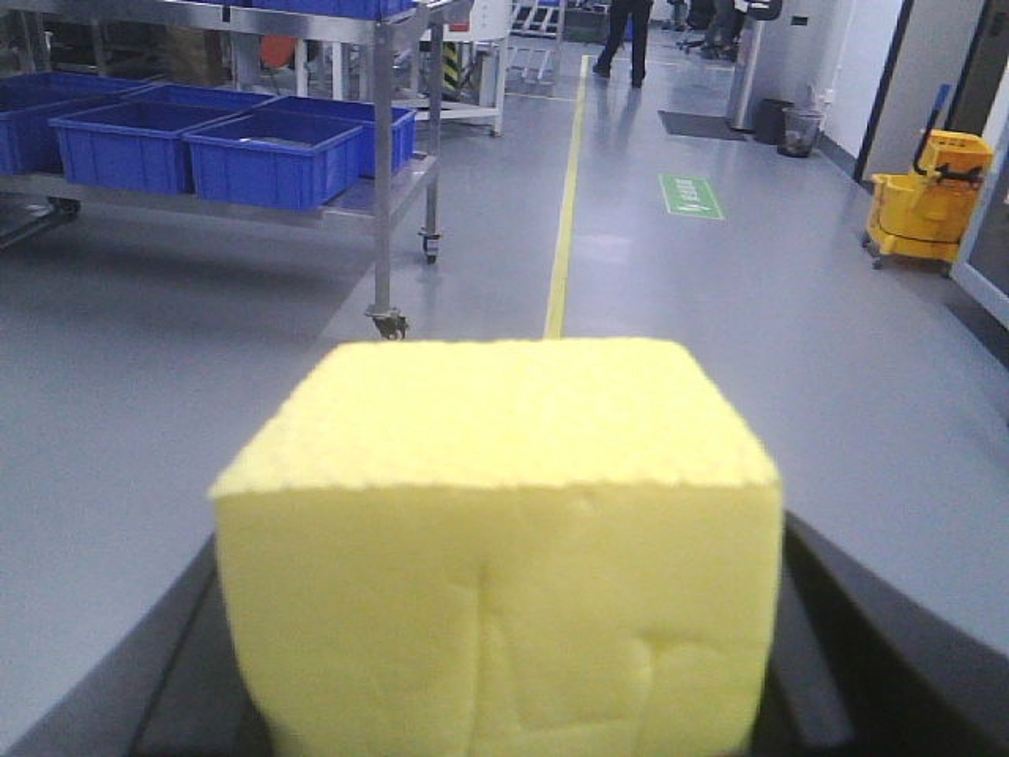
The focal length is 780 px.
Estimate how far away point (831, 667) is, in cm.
8.7
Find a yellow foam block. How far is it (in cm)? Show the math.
Location: (502, 544)
Opposite edges: (216, 547), (781, 547)
Span in the image = 781 - 216 = 565 px
Actual span ~ 5.5 cm
Depth = focal length * actual span / span in the image = 780 * 5.5 / 565 = 7.6 cm
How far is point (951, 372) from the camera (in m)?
2.366
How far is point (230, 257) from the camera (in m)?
2.759
